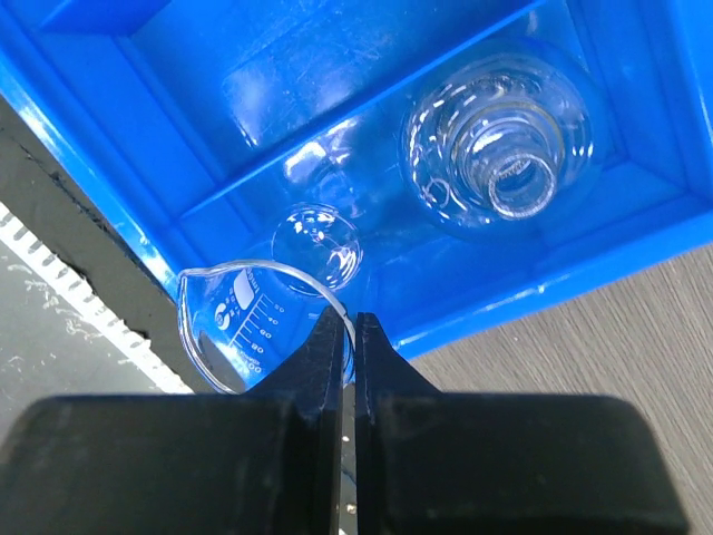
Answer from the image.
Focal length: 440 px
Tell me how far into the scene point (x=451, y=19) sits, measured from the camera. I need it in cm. About 19.0 centimetres.
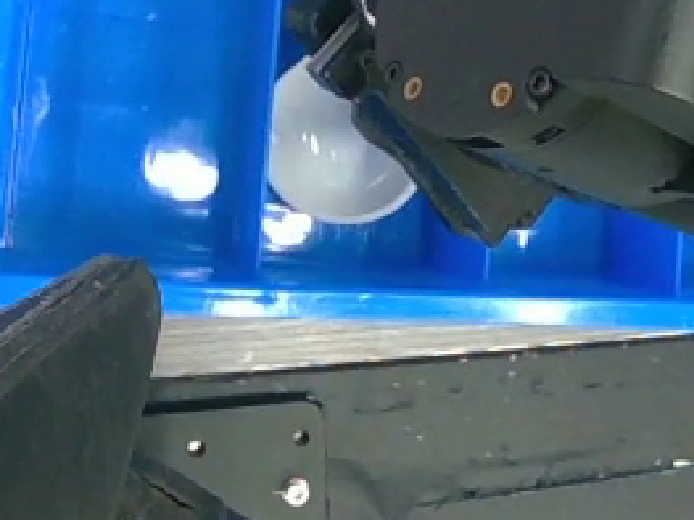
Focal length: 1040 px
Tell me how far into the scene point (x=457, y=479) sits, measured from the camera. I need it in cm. About 44.6 centimetres.
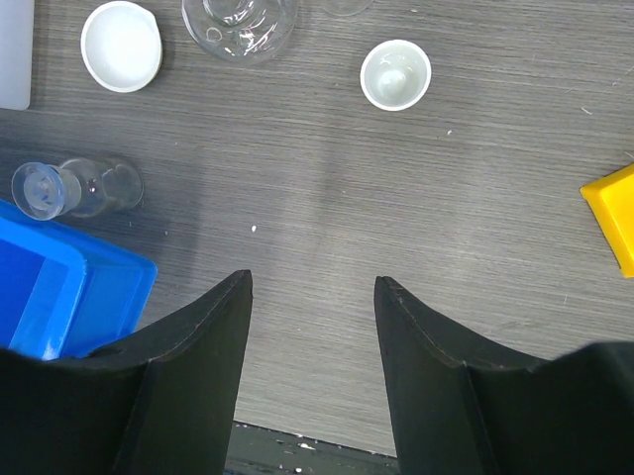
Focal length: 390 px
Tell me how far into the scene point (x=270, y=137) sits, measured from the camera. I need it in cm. About 31.1 centimetres.
